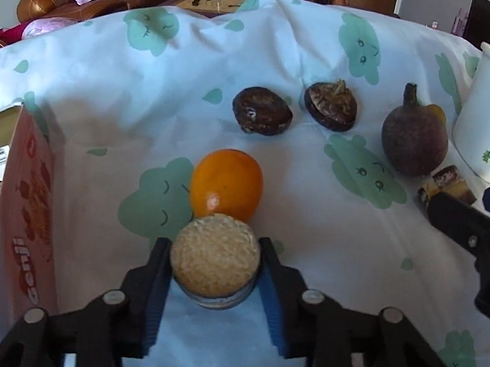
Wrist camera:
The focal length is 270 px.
- Which has less clearance from the photo's bottom edge, the orange at <227, 189> or the sugarcane stub?
- The sugarcane stub
- If the camera pans steadily, which direction, right or left, keeps the box at <31, 212> in view the longest?
- Left
- Sorting by position in the frame with the highest in the image listed first, which of the sugarcane stub or the orange at <227, 189> comes first?
- The orange
